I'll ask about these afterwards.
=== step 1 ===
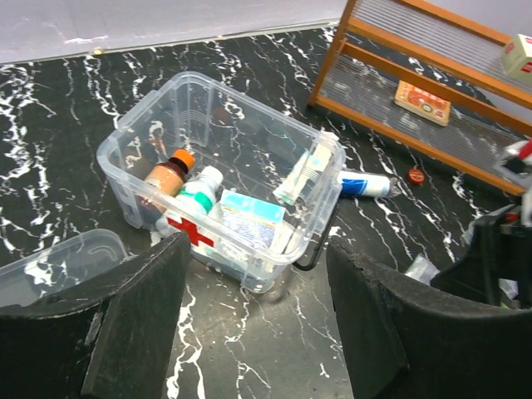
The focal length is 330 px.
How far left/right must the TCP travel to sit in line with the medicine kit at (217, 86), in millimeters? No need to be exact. left 49
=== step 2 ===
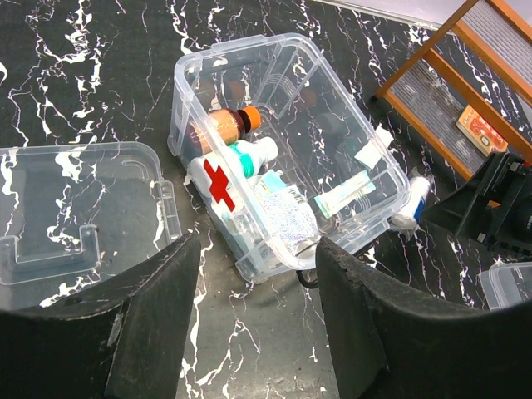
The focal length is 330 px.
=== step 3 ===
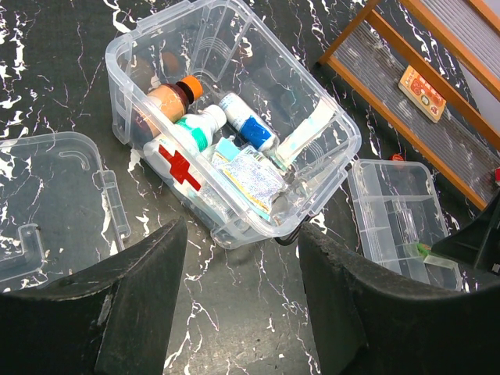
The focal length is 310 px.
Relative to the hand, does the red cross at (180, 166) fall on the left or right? left
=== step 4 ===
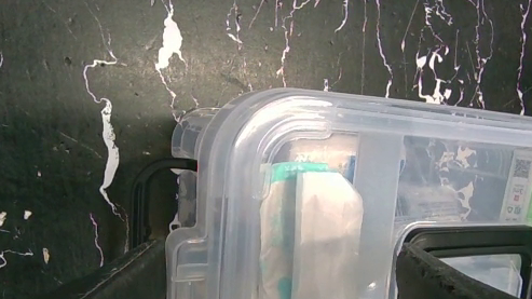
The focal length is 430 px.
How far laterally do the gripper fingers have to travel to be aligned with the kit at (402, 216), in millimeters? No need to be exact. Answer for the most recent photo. right 45
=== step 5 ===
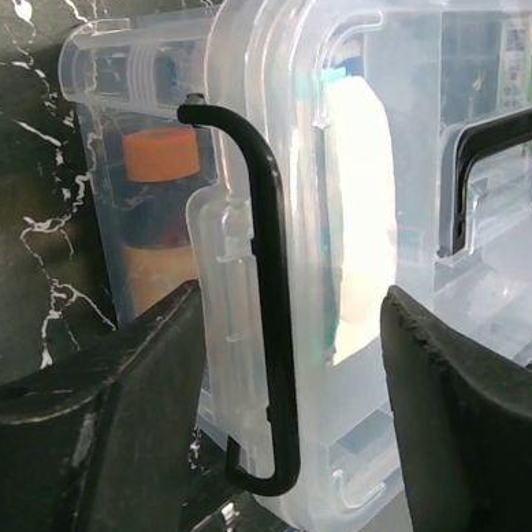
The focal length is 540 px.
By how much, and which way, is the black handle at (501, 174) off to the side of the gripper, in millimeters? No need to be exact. right 74
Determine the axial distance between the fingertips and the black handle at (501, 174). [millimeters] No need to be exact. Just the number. 56
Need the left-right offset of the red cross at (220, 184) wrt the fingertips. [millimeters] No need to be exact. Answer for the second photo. left 38
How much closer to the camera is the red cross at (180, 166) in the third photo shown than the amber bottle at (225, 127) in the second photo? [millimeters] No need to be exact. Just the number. 77
